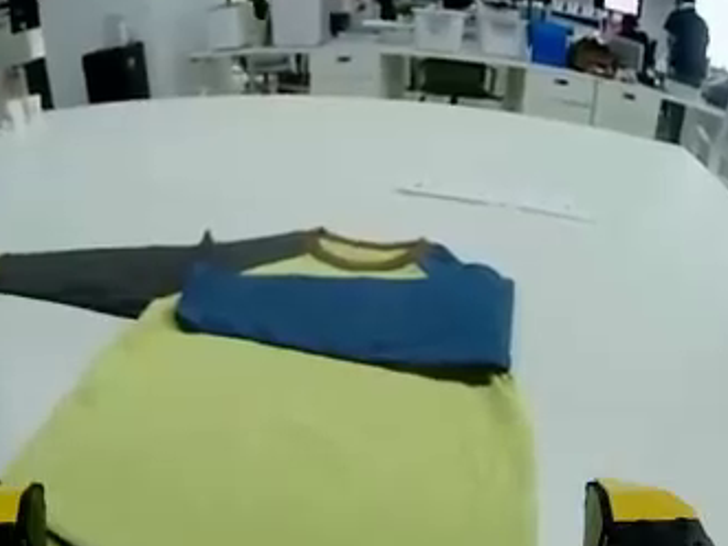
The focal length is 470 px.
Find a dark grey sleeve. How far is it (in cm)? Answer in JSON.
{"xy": [93, 274], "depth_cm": 50.6}
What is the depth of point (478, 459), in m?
0.29
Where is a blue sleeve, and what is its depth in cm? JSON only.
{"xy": [357, 318], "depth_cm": 41.5}
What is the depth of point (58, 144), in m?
1.03
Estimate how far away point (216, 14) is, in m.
2.38
